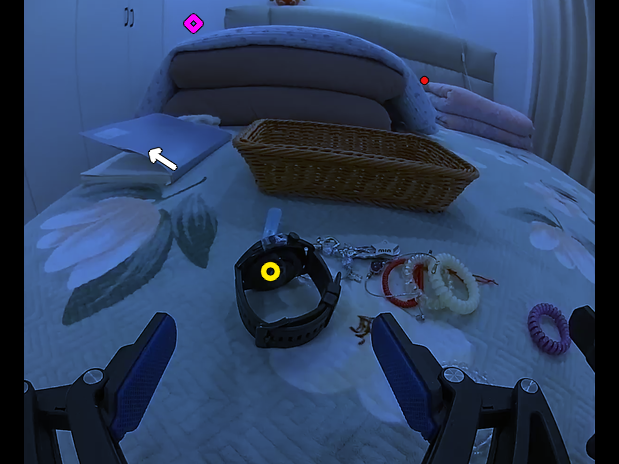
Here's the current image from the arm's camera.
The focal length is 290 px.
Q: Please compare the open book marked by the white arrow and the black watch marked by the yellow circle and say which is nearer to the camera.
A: The black watch is the nearer one.
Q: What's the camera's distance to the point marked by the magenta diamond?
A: It's 151.1 cm away.
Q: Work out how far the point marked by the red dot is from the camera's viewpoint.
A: It's 159.0 cm away.
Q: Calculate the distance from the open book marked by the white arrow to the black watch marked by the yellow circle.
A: Best guess: 28.3 cm.
